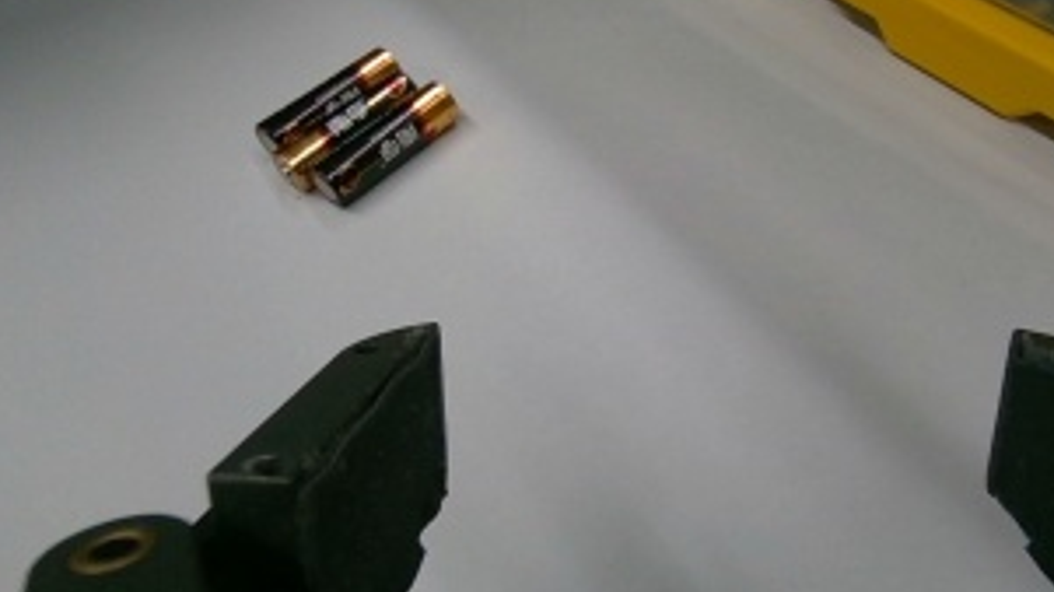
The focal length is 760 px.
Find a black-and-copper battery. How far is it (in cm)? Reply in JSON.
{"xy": [404, 131], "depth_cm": 23.6}
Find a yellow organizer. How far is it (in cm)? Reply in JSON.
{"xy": [1034, 68], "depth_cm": 22.8}
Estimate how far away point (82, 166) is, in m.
0.247
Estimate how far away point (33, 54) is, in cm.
28.6
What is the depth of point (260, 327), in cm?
20.5
